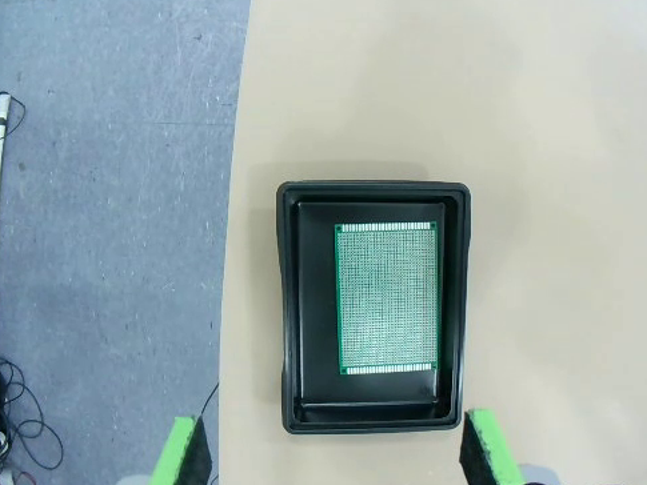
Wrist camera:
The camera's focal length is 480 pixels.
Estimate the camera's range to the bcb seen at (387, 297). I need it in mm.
around 368 millimetres
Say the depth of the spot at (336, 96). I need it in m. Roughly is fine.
around 0.36 metres
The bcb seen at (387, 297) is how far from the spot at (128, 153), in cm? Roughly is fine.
around 106 centimetres
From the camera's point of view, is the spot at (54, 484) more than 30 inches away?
yes
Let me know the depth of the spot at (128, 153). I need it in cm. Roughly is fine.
around 122 centimetres
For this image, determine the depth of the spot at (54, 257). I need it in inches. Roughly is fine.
around 49 inches
